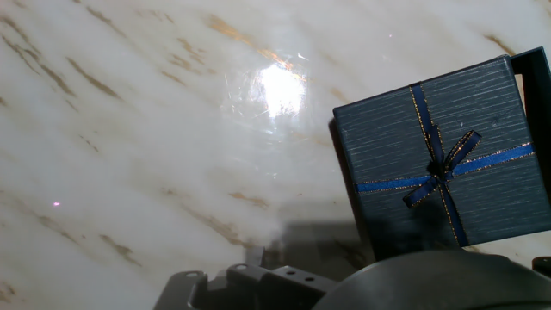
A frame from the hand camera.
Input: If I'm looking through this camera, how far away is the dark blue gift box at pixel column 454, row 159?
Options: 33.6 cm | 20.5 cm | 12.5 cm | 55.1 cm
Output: 33.6 cm
